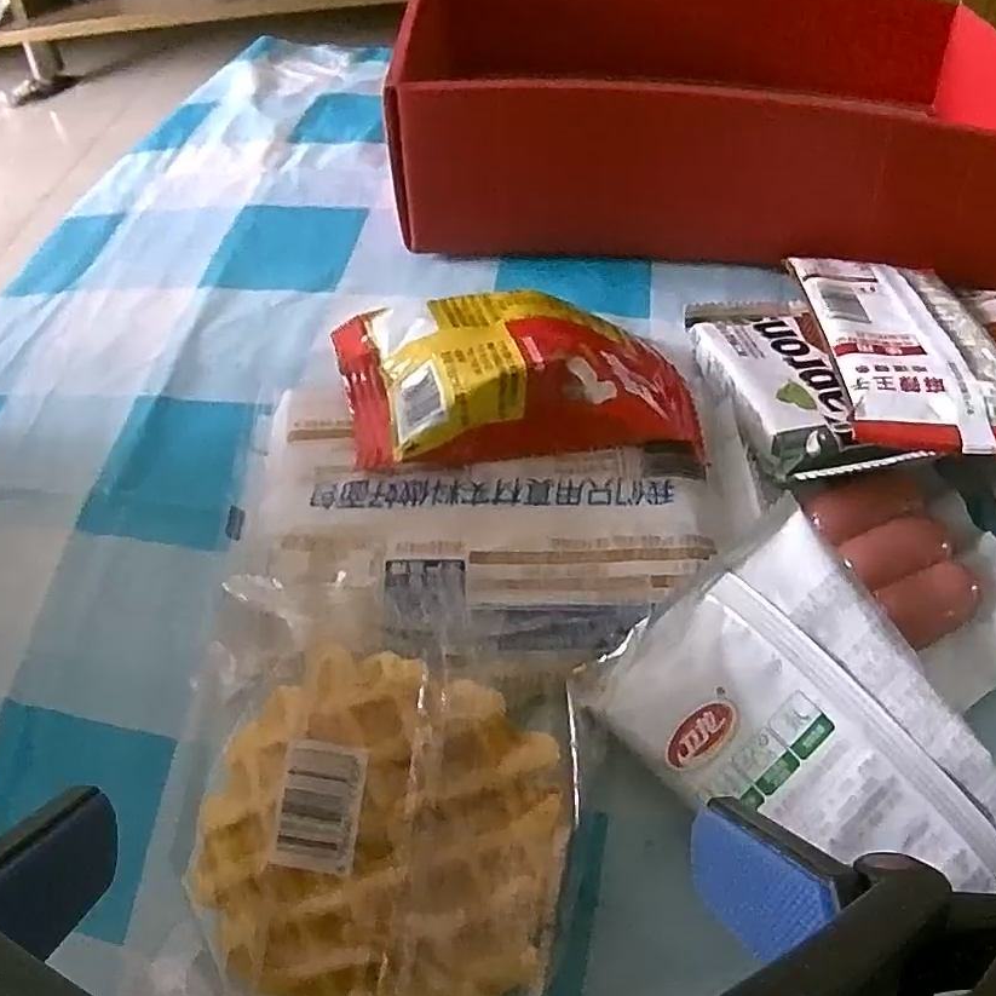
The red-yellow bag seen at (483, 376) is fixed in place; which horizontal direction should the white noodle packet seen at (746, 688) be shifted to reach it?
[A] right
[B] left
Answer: B
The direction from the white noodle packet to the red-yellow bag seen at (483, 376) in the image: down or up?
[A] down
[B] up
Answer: B
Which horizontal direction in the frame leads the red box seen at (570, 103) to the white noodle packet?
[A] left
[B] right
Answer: B
